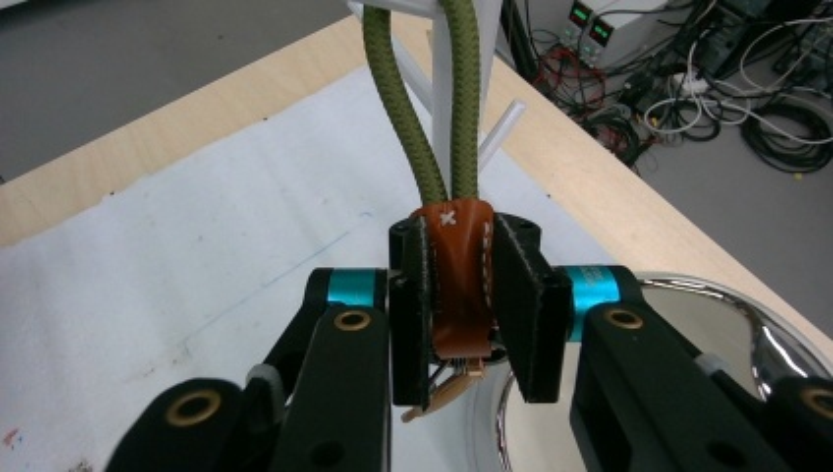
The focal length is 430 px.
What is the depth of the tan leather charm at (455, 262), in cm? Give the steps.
Real size ≈ 3.5 cm
Endpoints: (453, 201), (460, 357)
Size in the image = √((460 − 453)² + (357 − 201)²) = 156 px
Depth = focal length × real size / size in the image = 430 × 3.5 / 156 = 9.6 cm
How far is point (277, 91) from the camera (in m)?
0.390
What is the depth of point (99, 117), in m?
1.184
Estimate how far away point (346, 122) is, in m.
0.347
